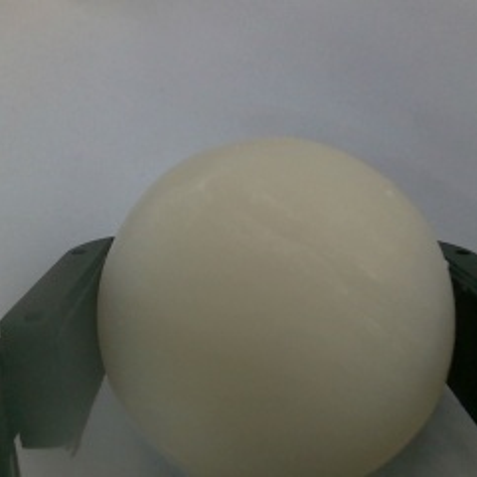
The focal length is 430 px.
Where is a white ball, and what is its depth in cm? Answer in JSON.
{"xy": [277, 301], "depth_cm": 6.7}
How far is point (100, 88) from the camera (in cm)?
12.5
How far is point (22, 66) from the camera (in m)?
0.128
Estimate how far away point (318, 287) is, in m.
0.067
